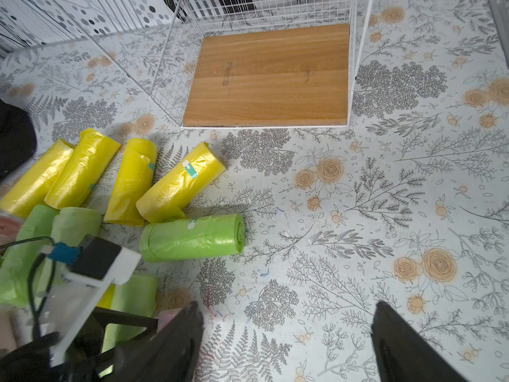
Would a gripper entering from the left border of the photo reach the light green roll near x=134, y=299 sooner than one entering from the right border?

yes

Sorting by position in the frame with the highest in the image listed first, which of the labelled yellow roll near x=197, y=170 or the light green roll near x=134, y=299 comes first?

the labelled yellow roll

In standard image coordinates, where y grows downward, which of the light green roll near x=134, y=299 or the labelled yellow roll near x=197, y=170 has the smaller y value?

the labelled yellow roll

